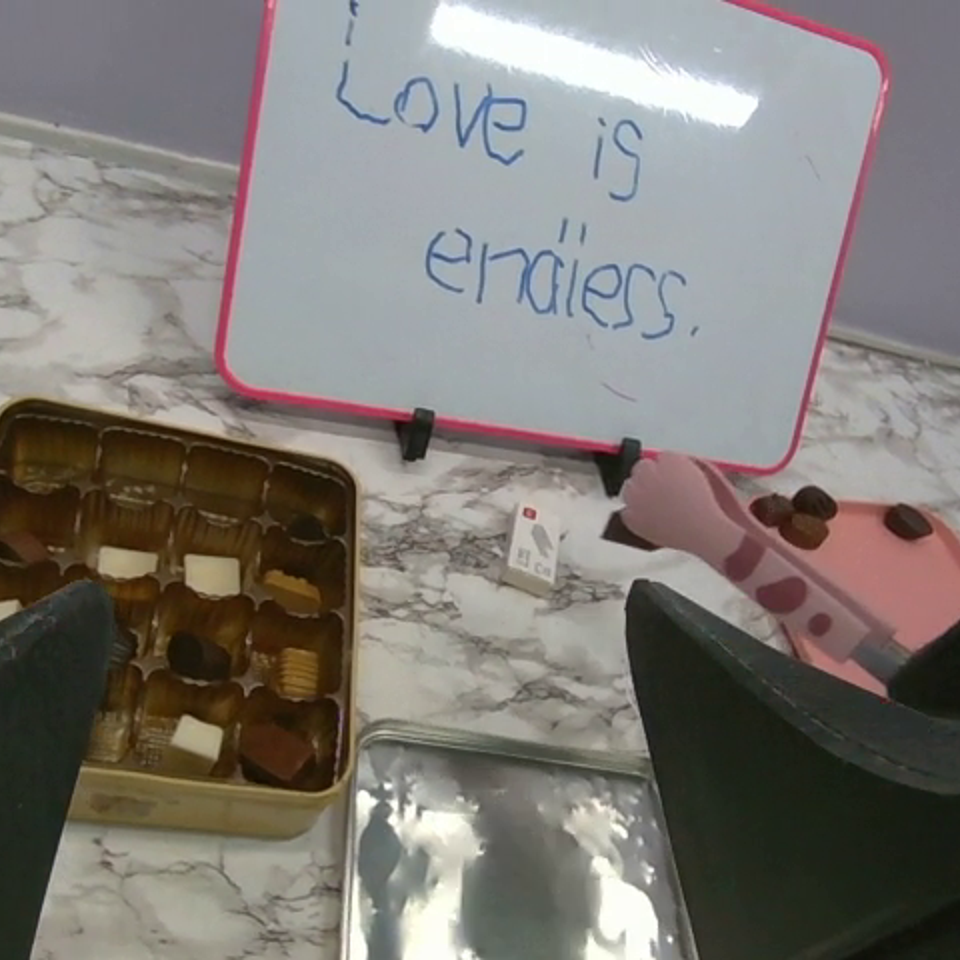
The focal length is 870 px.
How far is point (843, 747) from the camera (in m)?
0.08
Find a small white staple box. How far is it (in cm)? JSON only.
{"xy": [539, 531], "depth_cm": 53.7}
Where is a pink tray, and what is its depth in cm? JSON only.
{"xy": [915, 579], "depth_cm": 65.9}
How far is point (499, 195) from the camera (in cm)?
53.1
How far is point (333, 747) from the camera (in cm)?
38.6
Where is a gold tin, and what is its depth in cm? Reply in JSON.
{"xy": [91, 479], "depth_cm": 43.1}
